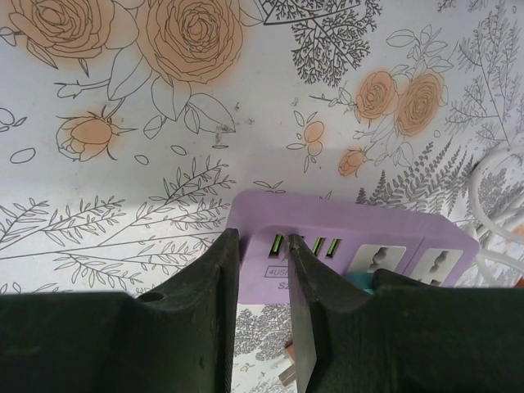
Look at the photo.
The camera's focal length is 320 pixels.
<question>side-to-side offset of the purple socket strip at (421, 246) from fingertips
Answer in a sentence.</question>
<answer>The side-to-side move that centers the gripper on the purple socket strip at (421, 246) is 8.5 cm to the right.</answer>
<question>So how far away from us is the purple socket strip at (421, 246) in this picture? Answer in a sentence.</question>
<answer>The z-distance from the camera to the purple socket strip at (421, 246) is 16.9 cm.</answer>
